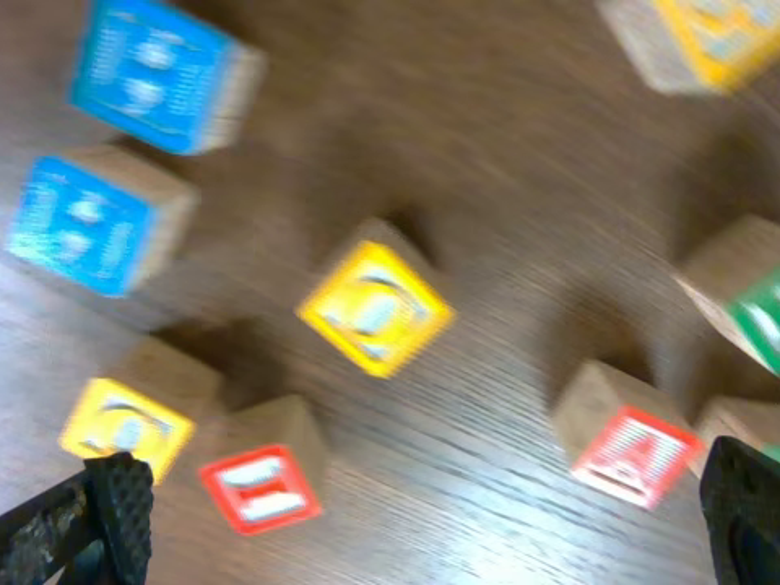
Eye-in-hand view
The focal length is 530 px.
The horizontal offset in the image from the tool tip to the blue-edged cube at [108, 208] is 3.1 inches to the left.
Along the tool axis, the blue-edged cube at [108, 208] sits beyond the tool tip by 2.4 inches.
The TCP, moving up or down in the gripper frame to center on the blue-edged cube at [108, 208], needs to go 1.3 inches up.
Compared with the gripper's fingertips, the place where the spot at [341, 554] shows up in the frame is lower.
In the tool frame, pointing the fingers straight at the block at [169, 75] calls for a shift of 2.2 inches to the left and 2.5 inches up.
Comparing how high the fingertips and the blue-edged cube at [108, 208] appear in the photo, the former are lower.
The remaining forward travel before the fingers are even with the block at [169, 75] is 2.5 inches.
